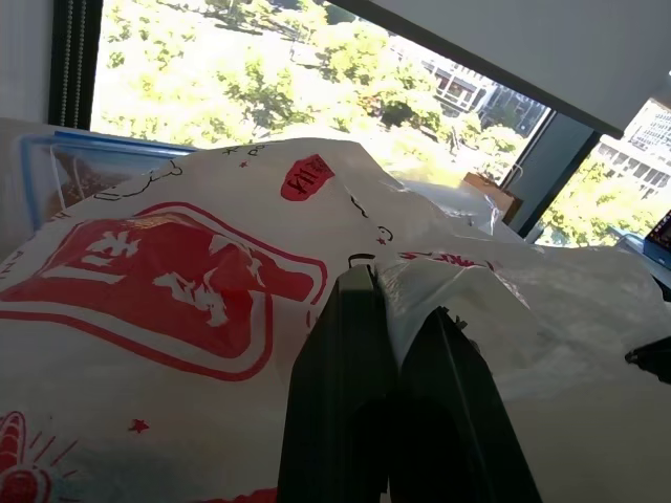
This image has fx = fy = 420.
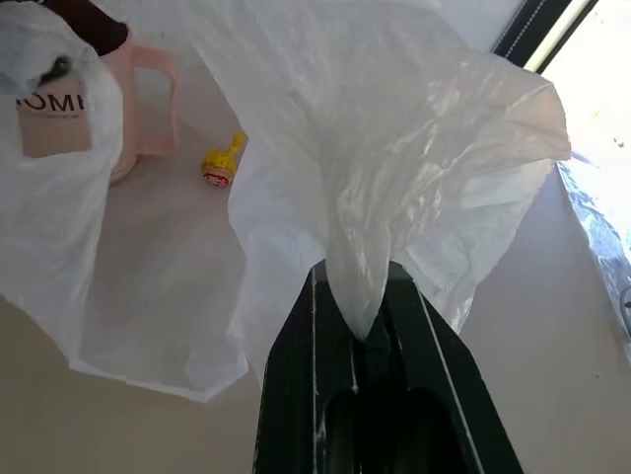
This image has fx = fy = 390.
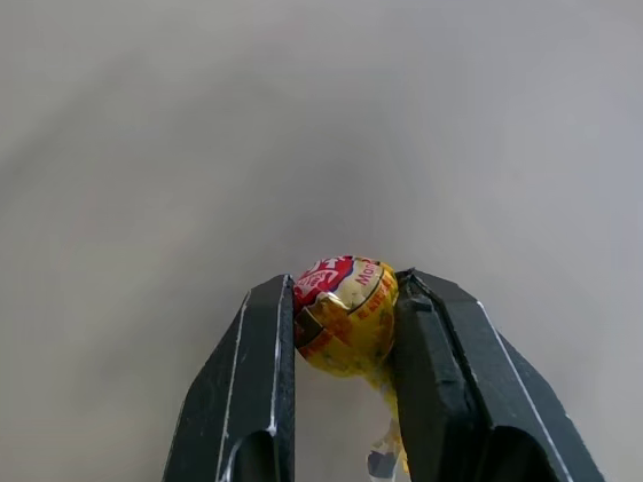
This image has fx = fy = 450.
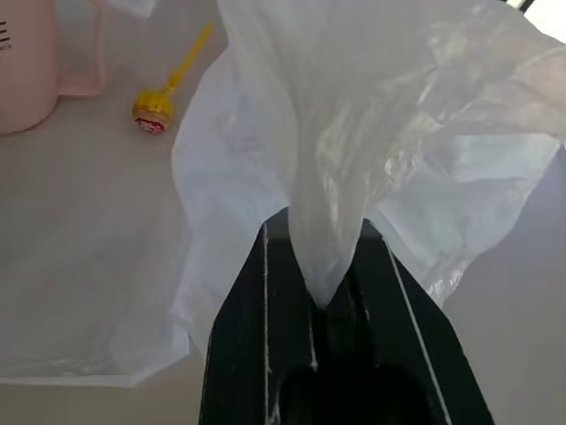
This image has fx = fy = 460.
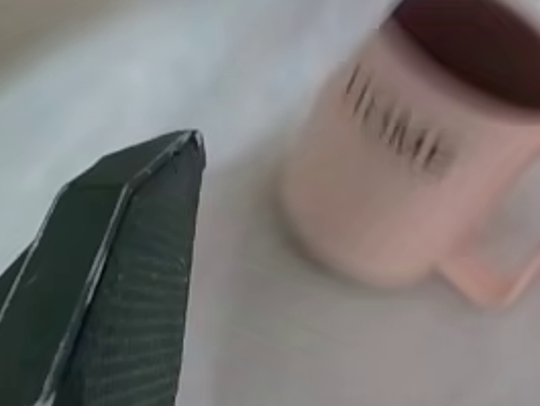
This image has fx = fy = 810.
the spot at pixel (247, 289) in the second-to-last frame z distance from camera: 6.3 cm
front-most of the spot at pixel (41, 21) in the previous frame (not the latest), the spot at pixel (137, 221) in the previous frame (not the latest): the spot at pixel (41, 21) in the previous frame (not the latest)
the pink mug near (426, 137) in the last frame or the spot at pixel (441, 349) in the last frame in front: the pink mug near (426, 137) in the last frame
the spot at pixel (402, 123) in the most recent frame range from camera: 24.9 cm
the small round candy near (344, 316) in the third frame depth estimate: 8.7 cm
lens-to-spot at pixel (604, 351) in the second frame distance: 30.8 cm
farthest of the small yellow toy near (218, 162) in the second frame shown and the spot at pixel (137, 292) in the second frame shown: the small yellow toy near (218, 162) in the second frame shown
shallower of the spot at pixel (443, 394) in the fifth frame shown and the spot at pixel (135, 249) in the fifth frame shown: the spot at pixel (135, 249) in the fifth frame shown
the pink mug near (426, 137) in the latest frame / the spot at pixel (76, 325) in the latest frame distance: 19.3 cm
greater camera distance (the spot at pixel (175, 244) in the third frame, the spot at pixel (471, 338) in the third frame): the spot at pixel (175, 244) in the third frame
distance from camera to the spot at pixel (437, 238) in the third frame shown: 13.0 cm
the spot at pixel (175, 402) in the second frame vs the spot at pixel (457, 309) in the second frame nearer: the spot at pixel (457, 309) in the second frame
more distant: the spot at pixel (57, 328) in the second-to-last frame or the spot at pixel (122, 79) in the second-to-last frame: the spot at pixel (122, 79) in the second-to-last frame
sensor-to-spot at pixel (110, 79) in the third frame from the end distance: 12.8 cm
